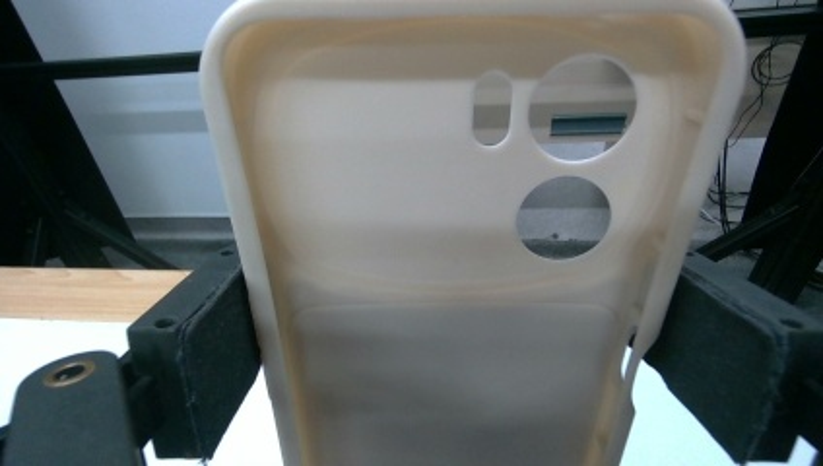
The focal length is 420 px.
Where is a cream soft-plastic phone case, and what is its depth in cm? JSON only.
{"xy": [464, 241], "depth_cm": 7.4}
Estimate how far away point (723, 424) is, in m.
0.071
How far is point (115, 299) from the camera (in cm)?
43.1
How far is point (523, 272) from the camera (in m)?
0.076
